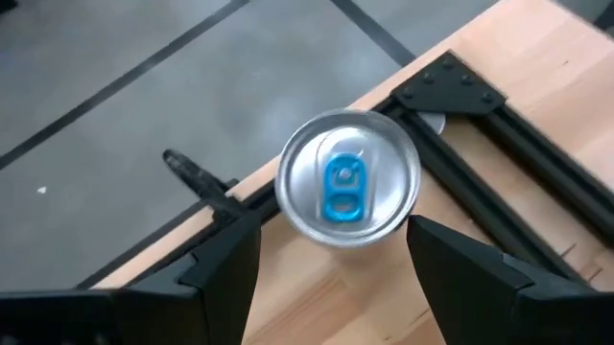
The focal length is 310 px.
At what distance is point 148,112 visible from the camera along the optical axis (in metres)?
1.424

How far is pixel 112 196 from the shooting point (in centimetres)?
129.9

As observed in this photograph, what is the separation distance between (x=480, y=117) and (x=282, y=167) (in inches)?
7.39

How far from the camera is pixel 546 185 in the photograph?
0.727ft

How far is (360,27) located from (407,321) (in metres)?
1.382

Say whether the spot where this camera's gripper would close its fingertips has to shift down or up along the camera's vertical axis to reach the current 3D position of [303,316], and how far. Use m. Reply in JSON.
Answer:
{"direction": "down", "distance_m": 0.088}

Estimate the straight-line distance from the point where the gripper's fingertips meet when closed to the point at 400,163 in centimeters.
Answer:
3.1

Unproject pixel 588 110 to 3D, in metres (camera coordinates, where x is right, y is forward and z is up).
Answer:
(0.211, 0.235, 0.047)

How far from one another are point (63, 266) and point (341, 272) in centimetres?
145.5

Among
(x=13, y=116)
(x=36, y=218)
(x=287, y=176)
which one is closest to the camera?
(x=287, y=176)

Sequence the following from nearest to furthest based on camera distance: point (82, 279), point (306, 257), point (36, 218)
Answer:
point (306, 257) → point (82, 279) → point (36, 218)

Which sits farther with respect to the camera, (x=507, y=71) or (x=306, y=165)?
(x=507, y=71)

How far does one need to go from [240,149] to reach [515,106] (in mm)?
1113

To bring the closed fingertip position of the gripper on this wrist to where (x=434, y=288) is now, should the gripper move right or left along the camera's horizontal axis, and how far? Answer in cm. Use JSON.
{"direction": "right", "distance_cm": 2.4}

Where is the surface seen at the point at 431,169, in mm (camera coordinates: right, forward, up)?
(89, 235, 3)

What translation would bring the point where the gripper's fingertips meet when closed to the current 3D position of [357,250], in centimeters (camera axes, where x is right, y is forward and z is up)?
(2.3, 12.7, -4.1)

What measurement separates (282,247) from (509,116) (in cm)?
19.9

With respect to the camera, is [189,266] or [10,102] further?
[10,102]

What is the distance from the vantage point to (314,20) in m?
1.429

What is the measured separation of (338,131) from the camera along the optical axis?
122 millimetres

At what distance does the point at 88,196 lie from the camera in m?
1.323

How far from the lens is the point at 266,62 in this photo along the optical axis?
4.571ft

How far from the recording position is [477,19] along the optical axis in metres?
0.282

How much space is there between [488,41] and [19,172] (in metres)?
1.939

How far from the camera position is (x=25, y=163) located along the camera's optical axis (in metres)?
1.461

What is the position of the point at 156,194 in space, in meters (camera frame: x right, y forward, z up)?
(-0.638, 1.264, -0.088)

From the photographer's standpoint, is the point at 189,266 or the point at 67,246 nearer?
the point at 189,266
